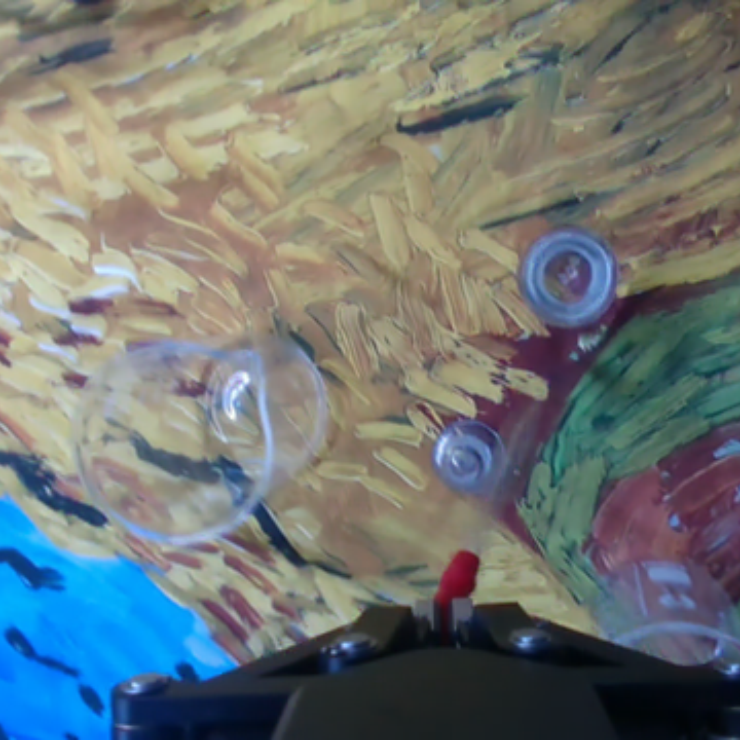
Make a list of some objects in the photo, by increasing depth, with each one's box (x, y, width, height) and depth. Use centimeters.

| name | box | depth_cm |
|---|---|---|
| clear plastic cup | [518, 228, 101, 101] | 38.7 |
| clear plastic cup | [74, 337, 255, 208] | 49.7 |

